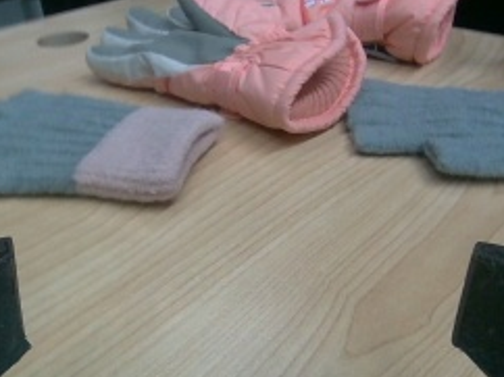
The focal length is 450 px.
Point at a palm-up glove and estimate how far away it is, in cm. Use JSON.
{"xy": [280, 76], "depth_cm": 24.2}
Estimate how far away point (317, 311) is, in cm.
16.5
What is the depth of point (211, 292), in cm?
17.4
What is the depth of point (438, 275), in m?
0.176
